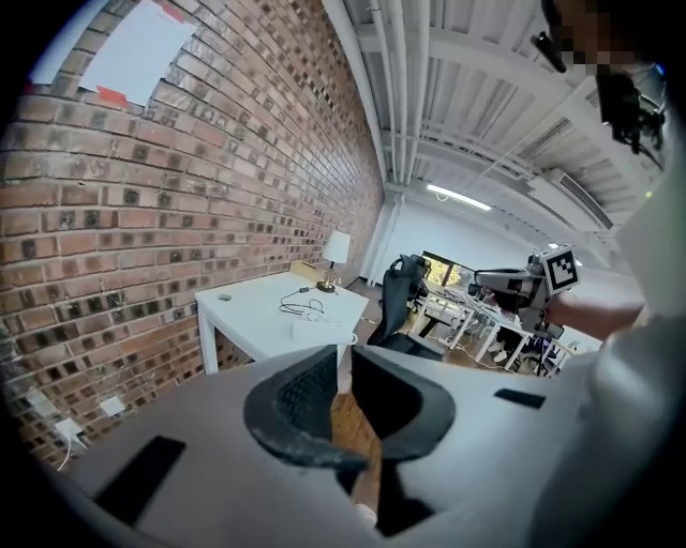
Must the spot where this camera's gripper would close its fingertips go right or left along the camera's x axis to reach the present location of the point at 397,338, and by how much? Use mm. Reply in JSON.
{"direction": "right", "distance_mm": 440}

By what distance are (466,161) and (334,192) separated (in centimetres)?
205.9

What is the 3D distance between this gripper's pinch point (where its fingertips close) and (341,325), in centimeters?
57.3

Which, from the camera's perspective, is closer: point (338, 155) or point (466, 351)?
point (338, 155)

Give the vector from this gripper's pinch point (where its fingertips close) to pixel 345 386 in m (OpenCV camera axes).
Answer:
(0.006, 0.925, 1.049)

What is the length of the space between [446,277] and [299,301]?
4.06 meters

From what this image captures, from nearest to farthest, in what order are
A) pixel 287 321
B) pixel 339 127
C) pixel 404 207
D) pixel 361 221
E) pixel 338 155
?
pixel 287 321, pixel 339 127, pixel 338 155, pixel 361 221, pixel 404 207

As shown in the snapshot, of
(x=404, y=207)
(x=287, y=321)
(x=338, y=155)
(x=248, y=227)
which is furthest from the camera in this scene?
(x=404, y=207)

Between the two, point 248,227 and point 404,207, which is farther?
point 404,207

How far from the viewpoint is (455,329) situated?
9.296ft

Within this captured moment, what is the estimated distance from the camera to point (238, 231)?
0.64 meters

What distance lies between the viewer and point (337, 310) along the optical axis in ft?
2.66

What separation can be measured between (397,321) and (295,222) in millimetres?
1053

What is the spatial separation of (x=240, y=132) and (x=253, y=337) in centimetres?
74.5

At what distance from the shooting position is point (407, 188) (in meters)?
3.15

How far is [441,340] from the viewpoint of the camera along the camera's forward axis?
2360 mm

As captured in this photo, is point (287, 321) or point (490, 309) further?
point (490, 309)

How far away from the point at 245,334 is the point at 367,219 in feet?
9.38

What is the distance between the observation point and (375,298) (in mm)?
3500

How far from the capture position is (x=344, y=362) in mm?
1445

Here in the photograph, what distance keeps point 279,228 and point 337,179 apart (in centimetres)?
75.9

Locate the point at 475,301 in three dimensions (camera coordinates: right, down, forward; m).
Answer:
(2.433, 0.611, 2.492)

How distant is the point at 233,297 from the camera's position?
1.992 feet

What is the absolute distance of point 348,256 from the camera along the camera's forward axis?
2.65 m

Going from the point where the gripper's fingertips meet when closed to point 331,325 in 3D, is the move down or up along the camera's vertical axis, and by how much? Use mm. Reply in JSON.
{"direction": "down", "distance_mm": 178}

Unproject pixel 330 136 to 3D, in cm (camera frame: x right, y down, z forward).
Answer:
(-9.4, -93.5, 95.5)

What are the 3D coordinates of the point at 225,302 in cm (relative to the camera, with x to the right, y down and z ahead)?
(-47.0, 13.5, 55.3)
